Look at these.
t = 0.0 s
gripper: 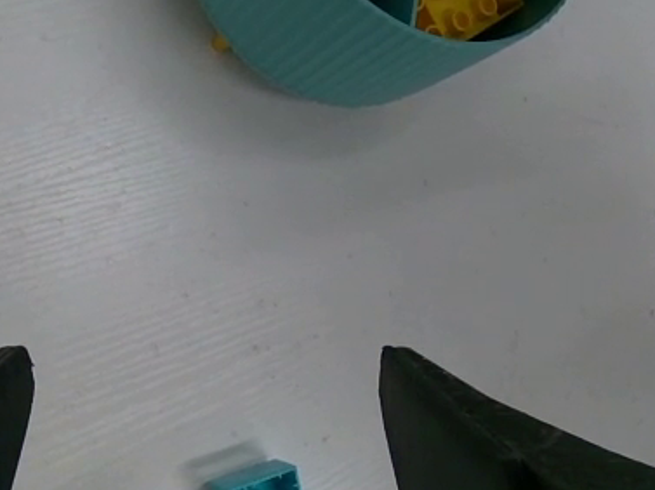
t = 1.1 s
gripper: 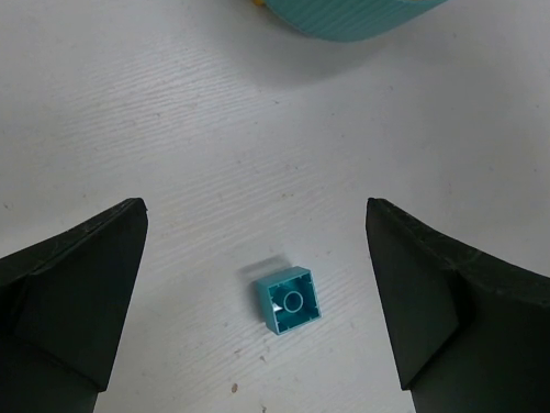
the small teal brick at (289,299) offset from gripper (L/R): 1.9 centimetres right
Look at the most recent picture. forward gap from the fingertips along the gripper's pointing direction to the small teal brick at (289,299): 2.4 centimetres
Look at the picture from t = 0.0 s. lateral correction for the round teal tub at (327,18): right
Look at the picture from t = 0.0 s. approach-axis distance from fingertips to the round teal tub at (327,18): 13.3 centimetres
